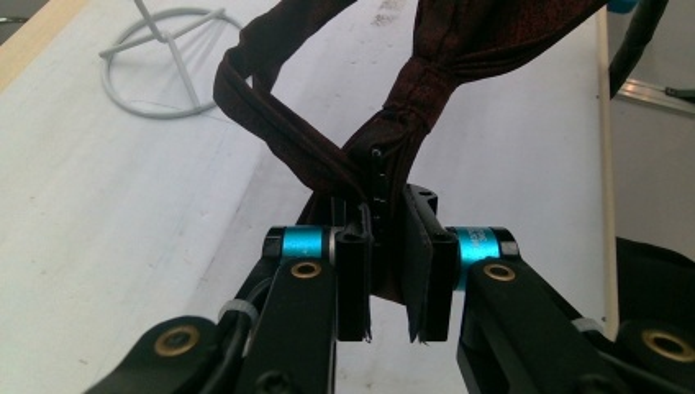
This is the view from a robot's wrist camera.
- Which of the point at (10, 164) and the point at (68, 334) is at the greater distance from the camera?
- Looks like the point at (10, 164).
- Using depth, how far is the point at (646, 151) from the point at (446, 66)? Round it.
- About 52 inches, straight-line.
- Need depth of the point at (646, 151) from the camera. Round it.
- The point at (646, 151) sits about 42 inches away.
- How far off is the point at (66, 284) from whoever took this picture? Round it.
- Roughly 9 inches.
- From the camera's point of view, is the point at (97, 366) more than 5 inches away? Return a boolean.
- True
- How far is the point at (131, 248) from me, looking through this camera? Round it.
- It's 10 inches away.
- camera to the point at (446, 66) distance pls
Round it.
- It's about 3 inches away.
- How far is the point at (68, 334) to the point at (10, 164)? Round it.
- Close to 6 inches.
